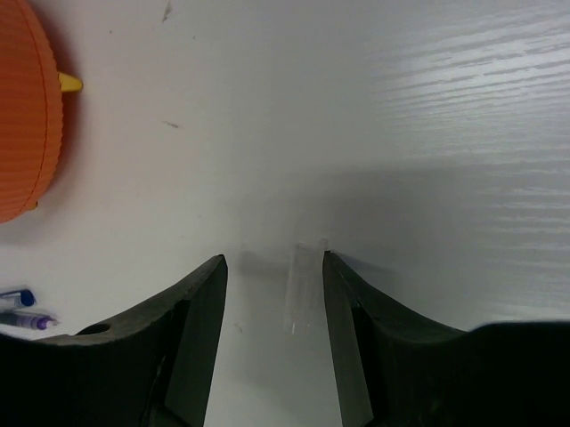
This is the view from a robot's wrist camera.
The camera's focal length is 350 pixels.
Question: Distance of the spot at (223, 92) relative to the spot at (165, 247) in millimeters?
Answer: 87 mm

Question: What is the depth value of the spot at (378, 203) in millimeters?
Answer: 139 mm

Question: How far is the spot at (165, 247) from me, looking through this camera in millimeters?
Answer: 188 mm

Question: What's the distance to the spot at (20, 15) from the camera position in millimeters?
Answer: 159 mm

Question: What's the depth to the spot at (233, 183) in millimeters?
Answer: 164 mm

